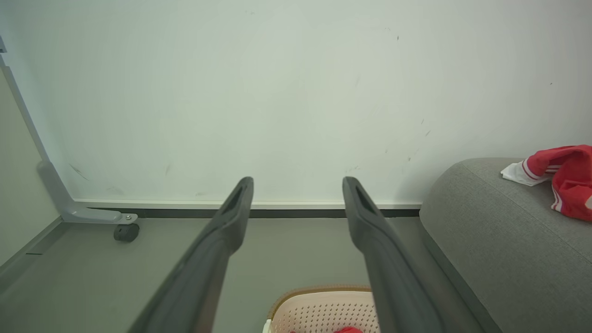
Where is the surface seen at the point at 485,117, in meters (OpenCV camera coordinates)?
(0.596, -0.191, 0.687)

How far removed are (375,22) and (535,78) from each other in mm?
554

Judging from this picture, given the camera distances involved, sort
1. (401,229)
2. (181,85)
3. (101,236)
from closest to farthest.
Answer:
(181,85)
(101,236)
(401,229)

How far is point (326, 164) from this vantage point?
713 mm

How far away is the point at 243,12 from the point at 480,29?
1.993 feet

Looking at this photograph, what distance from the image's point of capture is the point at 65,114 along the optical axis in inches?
21.40

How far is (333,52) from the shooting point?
1.810 ft

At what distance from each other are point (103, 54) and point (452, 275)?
1033 millimetres

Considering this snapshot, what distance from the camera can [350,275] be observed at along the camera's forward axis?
0.64 m

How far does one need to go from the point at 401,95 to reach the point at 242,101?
44.3cm

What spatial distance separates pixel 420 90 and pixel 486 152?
1.218 ft

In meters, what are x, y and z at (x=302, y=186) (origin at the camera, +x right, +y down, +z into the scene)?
(0.015, 0.029, 0.744)

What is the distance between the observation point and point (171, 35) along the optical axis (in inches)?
19.46

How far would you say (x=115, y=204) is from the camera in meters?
0.68

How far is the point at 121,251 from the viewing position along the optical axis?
2.005ft

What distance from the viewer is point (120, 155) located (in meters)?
0.62

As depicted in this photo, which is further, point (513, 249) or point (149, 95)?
point (149, 95)

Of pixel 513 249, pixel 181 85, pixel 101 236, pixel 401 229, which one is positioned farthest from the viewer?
pixel 401 229

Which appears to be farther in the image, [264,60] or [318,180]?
[318,180]

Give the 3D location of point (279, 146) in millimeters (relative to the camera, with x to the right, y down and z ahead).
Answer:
(-55, -93, 664)

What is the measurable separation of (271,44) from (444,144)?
61.8 centimetres

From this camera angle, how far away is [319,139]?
66.7 cm
